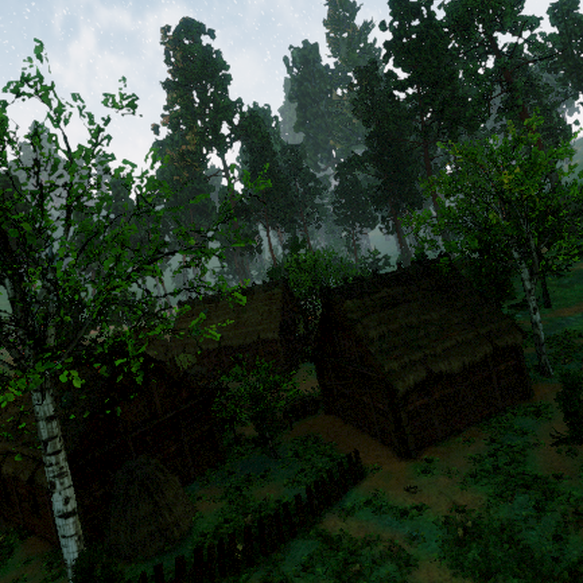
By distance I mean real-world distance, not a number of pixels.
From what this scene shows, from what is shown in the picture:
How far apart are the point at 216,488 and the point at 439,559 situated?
11.3 metres

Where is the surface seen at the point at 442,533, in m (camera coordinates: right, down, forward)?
(5.00, 7.94, 15.26)

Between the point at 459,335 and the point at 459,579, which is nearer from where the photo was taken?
the point at 459,579

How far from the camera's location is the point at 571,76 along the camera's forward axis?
6950 cm

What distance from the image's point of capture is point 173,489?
1811cm

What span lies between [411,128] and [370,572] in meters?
66.3

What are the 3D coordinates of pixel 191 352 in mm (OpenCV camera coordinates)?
(-9743, 5664, 42764)

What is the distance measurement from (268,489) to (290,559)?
16.7ft

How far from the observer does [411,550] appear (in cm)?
1490

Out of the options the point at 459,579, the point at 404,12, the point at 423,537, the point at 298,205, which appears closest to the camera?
the point at 459,579

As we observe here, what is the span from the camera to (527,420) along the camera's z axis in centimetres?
2105

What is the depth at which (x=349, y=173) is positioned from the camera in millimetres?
76131

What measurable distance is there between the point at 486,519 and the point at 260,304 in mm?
29334

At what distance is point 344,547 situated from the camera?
1571 cm

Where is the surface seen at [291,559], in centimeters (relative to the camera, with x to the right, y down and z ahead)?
(-1, 909, 1585)

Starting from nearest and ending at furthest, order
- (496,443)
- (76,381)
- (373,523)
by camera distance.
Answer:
(76,381)
(373,523)
(496,443)

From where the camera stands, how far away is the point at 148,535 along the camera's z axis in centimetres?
1707

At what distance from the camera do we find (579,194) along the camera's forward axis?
21.4 m

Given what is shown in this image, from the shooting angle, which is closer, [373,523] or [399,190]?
[373,523]

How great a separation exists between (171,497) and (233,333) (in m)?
24.1

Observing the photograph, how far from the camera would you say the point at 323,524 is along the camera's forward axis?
17.3 meters

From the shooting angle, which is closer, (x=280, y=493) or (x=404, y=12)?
(x=280, y=493)

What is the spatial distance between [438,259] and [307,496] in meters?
15.4
